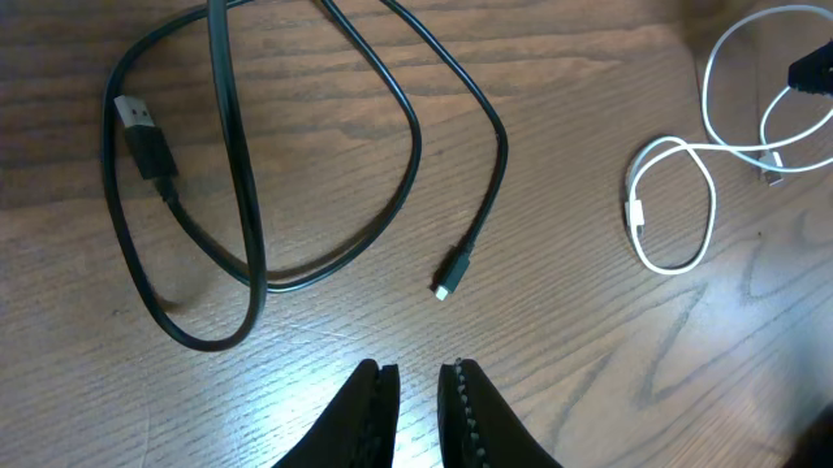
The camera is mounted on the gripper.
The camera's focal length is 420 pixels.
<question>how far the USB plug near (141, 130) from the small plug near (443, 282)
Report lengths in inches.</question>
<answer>5.9</answer>
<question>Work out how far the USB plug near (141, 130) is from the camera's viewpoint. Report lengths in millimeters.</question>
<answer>164</answer>
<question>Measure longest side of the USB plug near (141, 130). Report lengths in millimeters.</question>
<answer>33</answer>
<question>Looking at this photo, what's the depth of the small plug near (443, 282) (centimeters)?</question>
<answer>22.3</answer>
